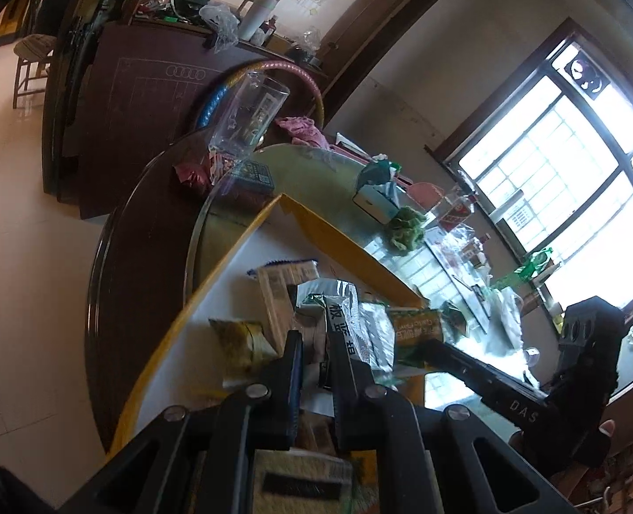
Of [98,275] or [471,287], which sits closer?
[98,275]

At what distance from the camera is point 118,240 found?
0.219 meters

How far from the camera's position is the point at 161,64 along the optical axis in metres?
0.726

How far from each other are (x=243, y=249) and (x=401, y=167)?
5.727ft

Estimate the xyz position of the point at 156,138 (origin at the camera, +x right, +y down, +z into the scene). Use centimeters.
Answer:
(-70.3, -53.3, 96.3)

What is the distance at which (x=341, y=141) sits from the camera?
2.571 feet

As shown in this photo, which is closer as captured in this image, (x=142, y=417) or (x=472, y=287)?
(x=142, y=417)

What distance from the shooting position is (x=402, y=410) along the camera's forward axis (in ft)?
0.204

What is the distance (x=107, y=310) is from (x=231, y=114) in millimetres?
330

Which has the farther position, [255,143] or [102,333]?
[255,143]

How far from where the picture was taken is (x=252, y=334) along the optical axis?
0.181m

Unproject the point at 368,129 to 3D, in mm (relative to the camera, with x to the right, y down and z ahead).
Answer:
(383, -942, 1825)

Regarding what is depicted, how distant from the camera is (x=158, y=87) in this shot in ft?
2.622

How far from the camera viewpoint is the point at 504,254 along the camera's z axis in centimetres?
146.2

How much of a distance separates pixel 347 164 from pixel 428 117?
4.497 ft

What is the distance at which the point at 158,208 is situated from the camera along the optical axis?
0.895ft

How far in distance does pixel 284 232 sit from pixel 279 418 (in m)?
0.250
